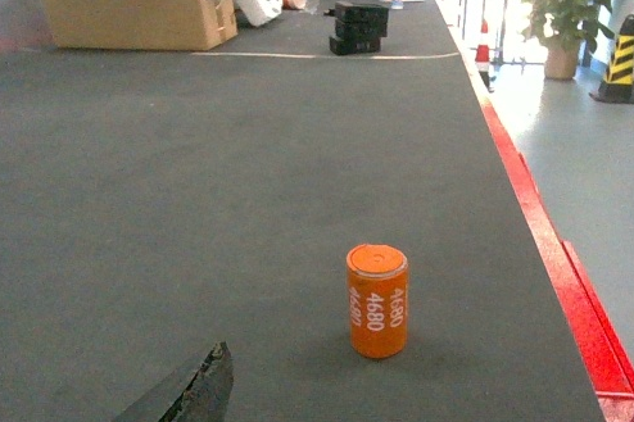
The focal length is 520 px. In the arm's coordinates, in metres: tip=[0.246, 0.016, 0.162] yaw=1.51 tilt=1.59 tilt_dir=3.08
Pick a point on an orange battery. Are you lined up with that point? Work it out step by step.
Orange battery: pixel (377, 299)
Spot straight below the gripper: below the image
Offset right in the image ≈ -0.024 m
Offset up in the image ≈ 0.232 m
Image right, in the arm's axes = (cos(yaw), sin(yaw)) = (cos(1.51), sin(1.51)) = (0.061, 0.998)
Image up, in the arm's axes = (-sin(yaw), cos(yaw)) = (-0.998, 0.061)
Move = offset right × image right + offset up × image up = -0.024 × (0.061, 0.998) + 0.232 × (-0.998, 0.061) = (-0.233, -0.010) m
Goal = tip + move = (0.246, 0.016) + (-0.233, -0.010) = (0.013, 0.006) m
Distance to move = √((-0.233)² + (-0.010)²) = 0.233 m
Lined up (within 0.02 m)? 0.233 ≥ 0.02, so no
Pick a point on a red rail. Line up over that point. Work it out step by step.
Red rail: pixel (576, 299)
Spot straight below the gripper: below the image
Offset right in the image ≈ 0.155 m
Offset up in the image ≈ 0.316 m
Image right, in the arm's axes = (cos(yaw), sin(yaw)) = (cos(1.51), sin(1.51)) = (0.061, 0.998)
Image up, in the arm's axes = (-sin(yaw), cos(yaw)) = (-0.998, 0.061)
Move = offset right × image right + offset up × image up = 0.155 × (0.061, 0.998) + 0.316 × (-0.998, 0.061) = (-0.306, 0.174) m
Goal = tip + move = (0.246, 0.016) + (-0.306, 0.174) = (-0.060, 0.190) m
Distance to move = √((-0.306)² + 0.174²) = 0.352 m
Lined up before the move (within 0.02 m)? 0.352 ≥ 0.02, so no
